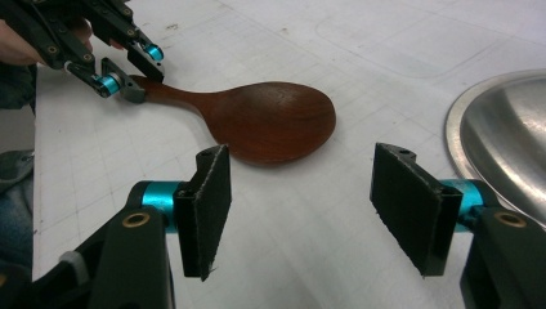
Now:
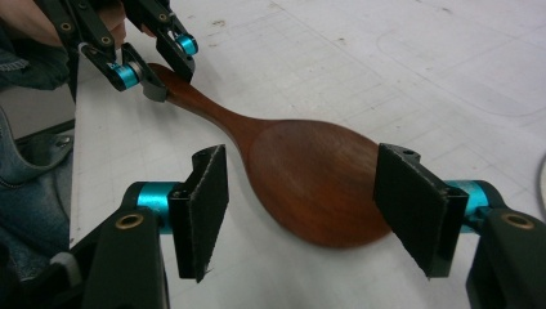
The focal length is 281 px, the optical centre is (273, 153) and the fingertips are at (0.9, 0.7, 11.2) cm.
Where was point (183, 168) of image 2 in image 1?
[140, 155]
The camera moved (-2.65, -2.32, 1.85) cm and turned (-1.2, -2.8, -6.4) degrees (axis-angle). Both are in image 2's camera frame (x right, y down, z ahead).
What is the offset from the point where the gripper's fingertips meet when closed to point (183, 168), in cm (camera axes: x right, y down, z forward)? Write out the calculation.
In image 1: (140, 155)
Lens distortion: small
Without the rotation = (140, 155) rotated by (1.2, 2.8, 6.4) degrees = (157, 135)
Disparity in y = 135 - 168 = -33 px
Pixels from centre = 135 - 153 = -18 px
Depth = (focal length * move down - pixels from centre * move ahead) / disparity = (281 * (-2.32) - (-18) * 1.85) / (-33) = (-651.92 - (-33.3)) / (-33) = -618.62 / (-33) = 18.7 cm
Right of the camera = (x - centre x) * depth / focal length = (183 - 273) * 18.7 / 281 = -6.0 cm
Down from the camera = (y - centre y) * depth / focal length = (168 - 153) * 18.7 / 281 = 1.0 cm
Offset = (right, down, depth) - fingertips = (-6.0, 1.0, 18.7) - (0.9, 0.7, 11.2) = (-6.9, 0.3, 7.5) cm
Between the fingers? no
